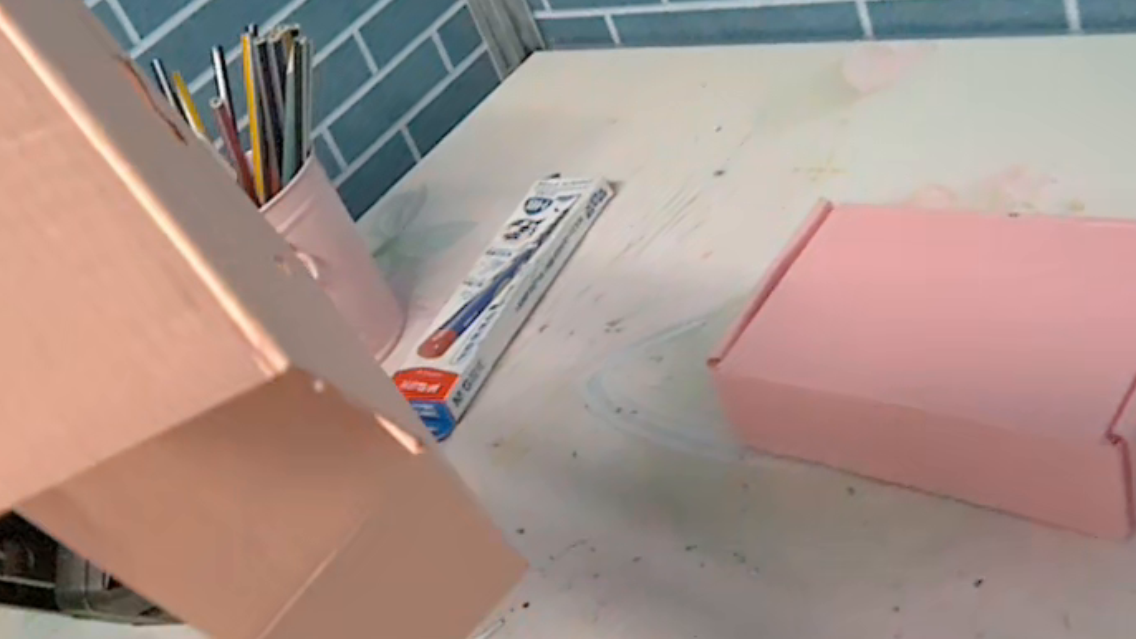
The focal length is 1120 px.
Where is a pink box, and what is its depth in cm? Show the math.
Position in the image: (964, 356)
Edges: (933, 490), (1004, 216)
Size in the image = sqrt((1004 - 933)**2 + (490 - 216)**2) = 283 px
Physical size ~ 10.7 cm
Depth = focal length * physical size / size in the image = 1120 * 10.7 / 283 = 42.3 cm
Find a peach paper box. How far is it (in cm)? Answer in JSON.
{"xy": [15, 280], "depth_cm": 11.1}
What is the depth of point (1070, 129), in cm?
52.4
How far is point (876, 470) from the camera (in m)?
0.425
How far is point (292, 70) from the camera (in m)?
0.603
